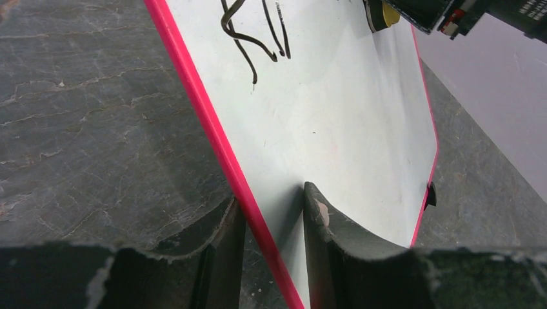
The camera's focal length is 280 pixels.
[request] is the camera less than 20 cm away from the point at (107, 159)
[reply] Nope.
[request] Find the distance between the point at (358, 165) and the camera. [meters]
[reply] Approximately 0.200 m.
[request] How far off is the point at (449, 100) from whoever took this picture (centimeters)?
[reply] Approximately 68.4 cm.
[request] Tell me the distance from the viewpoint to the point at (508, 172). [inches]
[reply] Approximately 24.4 in.
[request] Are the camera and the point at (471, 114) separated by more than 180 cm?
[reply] Nope.
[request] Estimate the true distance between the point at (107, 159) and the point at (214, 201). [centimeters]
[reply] Approximately 10.3 cm.
